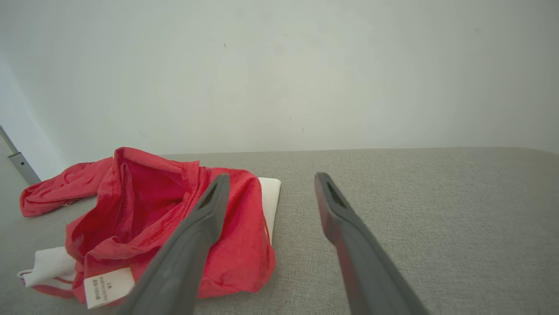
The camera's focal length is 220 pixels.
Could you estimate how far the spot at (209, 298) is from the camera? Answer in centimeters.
Estimated at 20.3 cm.
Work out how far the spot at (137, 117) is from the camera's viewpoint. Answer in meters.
I'd estimate 0.748 m.
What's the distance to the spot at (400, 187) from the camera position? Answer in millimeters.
I'd say 300 mm.
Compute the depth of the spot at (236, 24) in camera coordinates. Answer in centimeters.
I'd estimate 53.8 cm.
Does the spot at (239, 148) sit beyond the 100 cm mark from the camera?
no
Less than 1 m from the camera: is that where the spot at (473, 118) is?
yes
